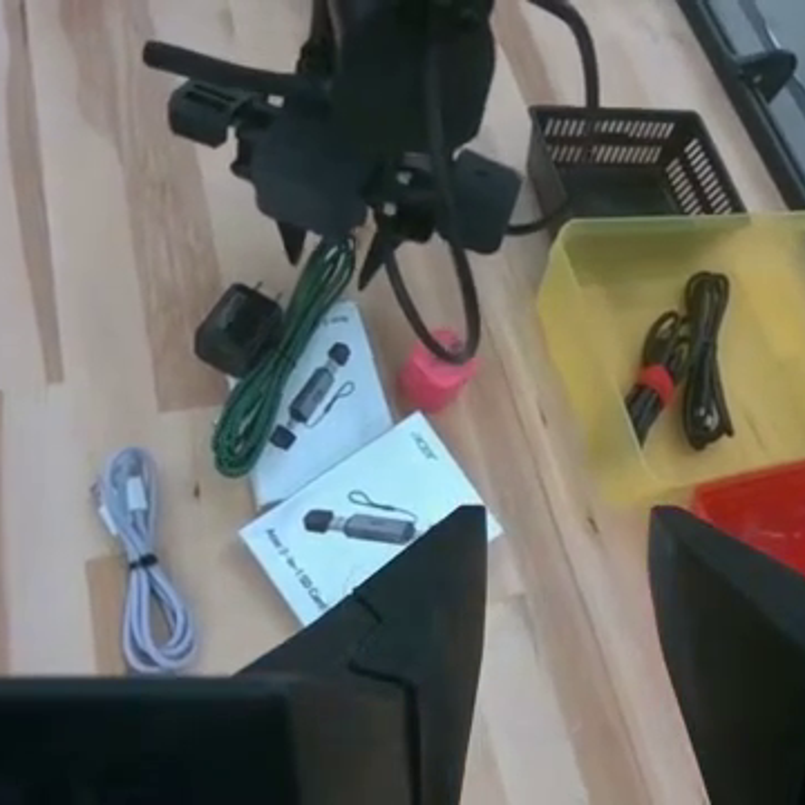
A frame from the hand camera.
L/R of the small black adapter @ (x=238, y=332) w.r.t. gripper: left
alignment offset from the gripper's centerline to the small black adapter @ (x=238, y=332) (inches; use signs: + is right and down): [-5.9, 1.7]
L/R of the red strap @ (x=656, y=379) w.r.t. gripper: right
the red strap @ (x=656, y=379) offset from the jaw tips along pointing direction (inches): 14.3
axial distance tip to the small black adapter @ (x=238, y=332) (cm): 27.9
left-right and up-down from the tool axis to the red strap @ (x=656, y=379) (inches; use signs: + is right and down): [3.6, 3.8]
